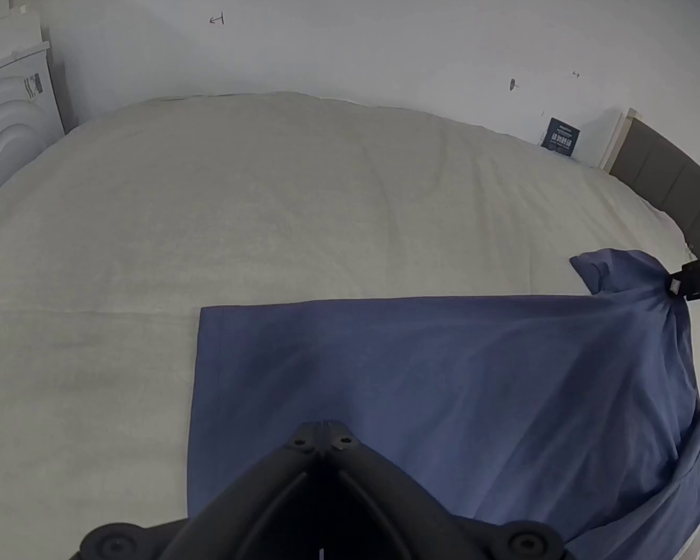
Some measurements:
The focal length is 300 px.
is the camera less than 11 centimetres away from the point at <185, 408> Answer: Nope
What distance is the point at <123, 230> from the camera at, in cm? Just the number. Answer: 28.4
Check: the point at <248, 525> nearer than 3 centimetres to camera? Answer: Nope
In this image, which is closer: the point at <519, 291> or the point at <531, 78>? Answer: point at <519, 291>
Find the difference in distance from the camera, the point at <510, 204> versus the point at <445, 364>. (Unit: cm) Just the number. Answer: 22.7
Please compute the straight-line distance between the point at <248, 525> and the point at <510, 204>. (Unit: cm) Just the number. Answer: 52.6
